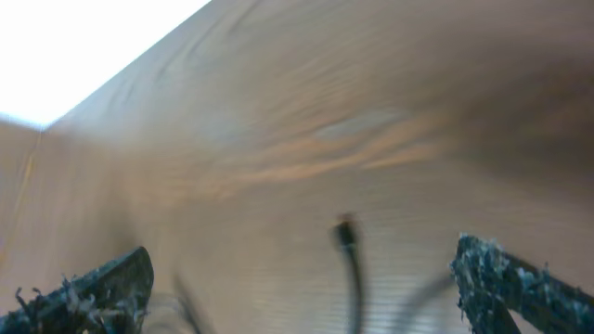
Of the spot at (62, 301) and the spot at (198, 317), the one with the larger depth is the spot at (198, 317).
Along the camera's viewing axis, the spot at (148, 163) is 19.5 inches out.
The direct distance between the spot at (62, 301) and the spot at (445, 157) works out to 9.1 inches.
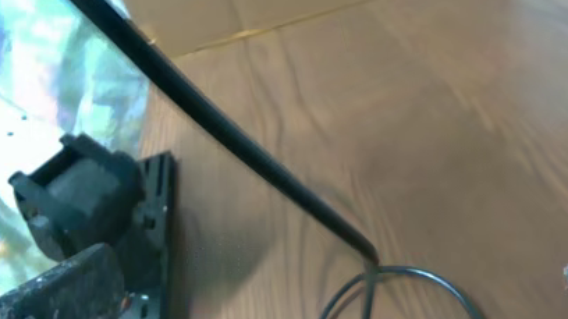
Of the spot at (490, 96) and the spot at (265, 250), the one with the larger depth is the spot at (490, 96).
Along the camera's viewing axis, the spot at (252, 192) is 21.6 inches out.
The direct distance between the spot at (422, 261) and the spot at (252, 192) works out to 8.7 inches.
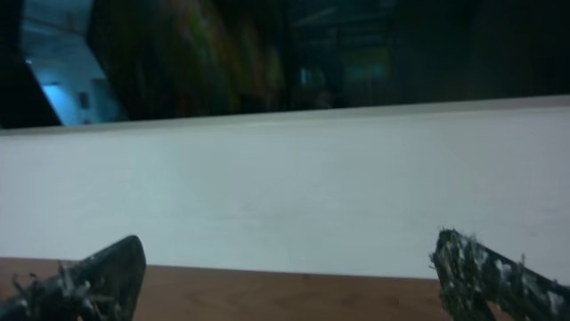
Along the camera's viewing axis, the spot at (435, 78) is 24.9 inches out.
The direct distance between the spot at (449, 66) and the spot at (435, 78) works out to 1.4 inches.
